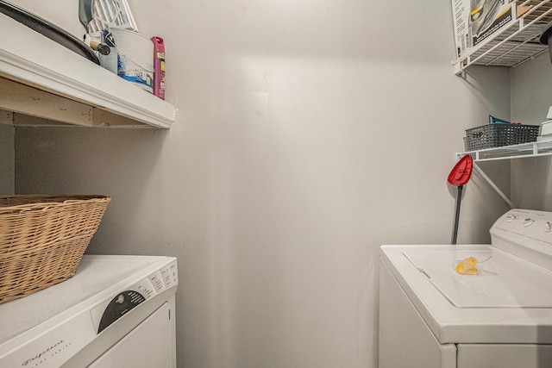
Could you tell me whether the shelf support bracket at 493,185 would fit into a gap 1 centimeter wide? no
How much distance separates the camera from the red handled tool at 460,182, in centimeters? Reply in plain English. It's about 157 centimeters away.
